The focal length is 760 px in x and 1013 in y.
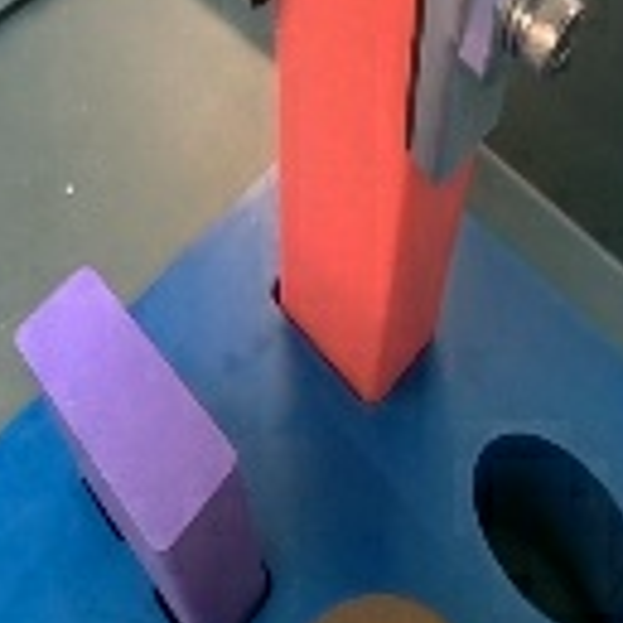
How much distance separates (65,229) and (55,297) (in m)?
0.146

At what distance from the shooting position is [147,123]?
0.327 meters

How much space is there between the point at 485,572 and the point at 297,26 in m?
0.110

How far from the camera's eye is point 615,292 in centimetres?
27.9

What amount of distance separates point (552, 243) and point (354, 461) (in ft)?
0.422

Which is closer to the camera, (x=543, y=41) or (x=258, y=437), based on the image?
(x=543, y=41)

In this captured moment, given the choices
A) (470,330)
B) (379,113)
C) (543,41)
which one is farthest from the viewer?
(470,330)

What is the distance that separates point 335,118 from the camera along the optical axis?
5.92 inches

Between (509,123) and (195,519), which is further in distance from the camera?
(509,123)

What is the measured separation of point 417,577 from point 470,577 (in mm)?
13

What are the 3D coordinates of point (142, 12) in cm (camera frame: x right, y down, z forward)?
(-8.2, -11.0, 35.9)

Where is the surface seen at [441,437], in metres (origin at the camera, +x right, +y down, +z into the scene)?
(0.035, 0.025, 0.205)

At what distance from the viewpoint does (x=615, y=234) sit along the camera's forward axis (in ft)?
0.927

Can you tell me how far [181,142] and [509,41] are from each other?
23.4 cm

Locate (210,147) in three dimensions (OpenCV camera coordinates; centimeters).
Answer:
(-4.3, -5.3, 31.9)

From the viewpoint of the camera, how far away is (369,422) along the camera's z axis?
0.682 ft

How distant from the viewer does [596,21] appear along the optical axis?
0.853 ft

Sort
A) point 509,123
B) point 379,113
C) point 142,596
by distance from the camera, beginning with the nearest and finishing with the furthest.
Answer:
1. point 379,113
2. point 142,596
3. point 509,123

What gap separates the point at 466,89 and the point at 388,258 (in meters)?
0.046

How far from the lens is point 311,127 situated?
15.8 centimetres

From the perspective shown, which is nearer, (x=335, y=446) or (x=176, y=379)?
(x=176, y=379)

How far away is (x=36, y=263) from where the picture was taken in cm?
29.8

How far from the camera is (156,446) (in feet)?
0.496
